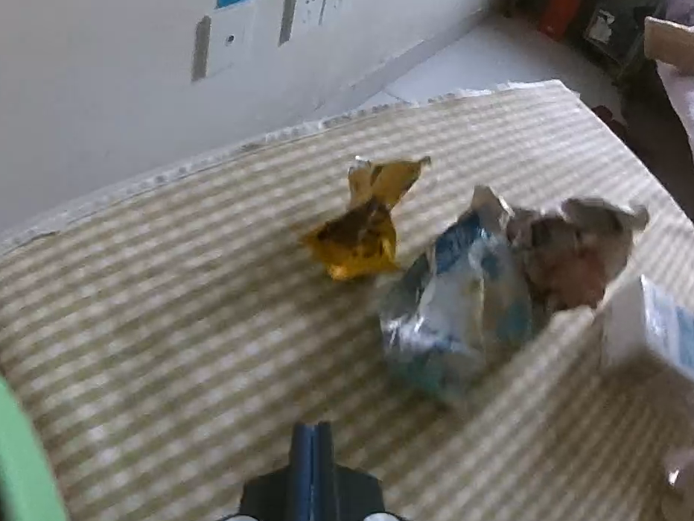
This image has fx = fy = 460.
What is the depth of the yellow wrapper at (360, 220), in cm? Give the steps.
Real span ≈ 5.5 cm
Endpoints: (343, 279), (377, 163)
Span in the image = √((377 − 343)² + (279 − 163)²) = 121 px
Distance = focal length × real span / span in the image = 460 × 5.5 / 121 = 20.9 cm
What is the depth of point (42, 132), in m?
0.351
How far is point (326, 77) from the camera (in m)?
0.795
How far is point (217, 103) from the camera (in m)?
0.575
